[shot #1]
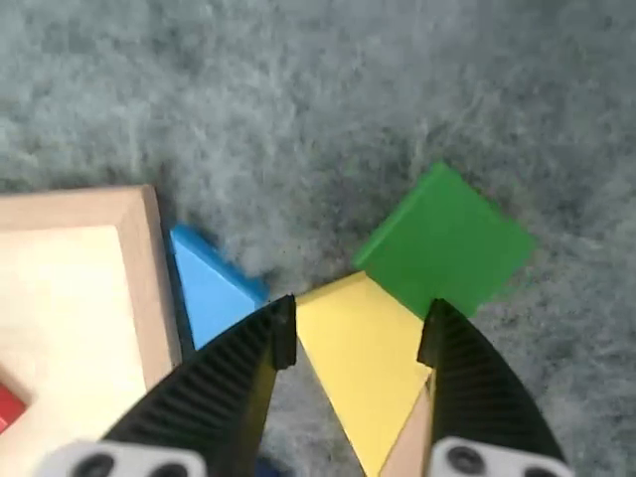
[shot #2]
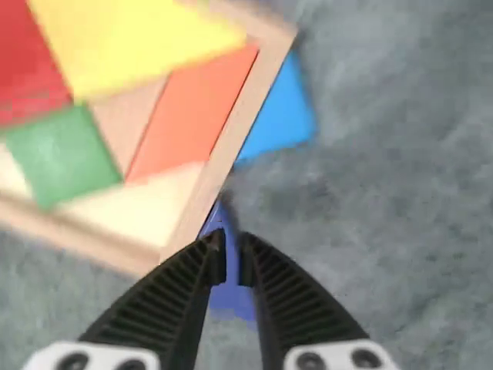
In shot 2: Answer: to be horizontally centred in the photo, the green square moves right.
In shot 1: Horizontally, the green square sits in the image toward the right.
